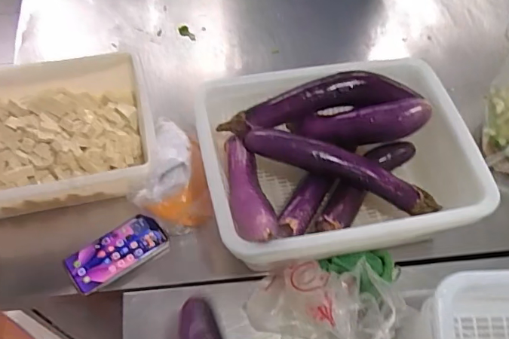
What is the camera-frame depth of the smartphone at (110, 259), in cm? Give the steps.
Edges: (71, 280), (161, 227)
Actual size across the line of sight ~ 17.0 cm
Size in the image = sqrt((161 - 71)**2 + (280 - 227)**2) = 104 px
Focal length ~ 460 px
Depth = focal length * actual size / size in the image = 460 * 17.0 / 104 = 75.2 cm
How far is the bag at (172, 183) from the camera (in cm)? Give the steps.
Edges: (170, 120), (170, 233)
Actual size across the line of sight ~ 18.8 cm
Size in the image = 233 - 120 = 113 px
Depth = focal length * actual size / size in the image = 460 * 18.8 / 113 = 76.5 cm
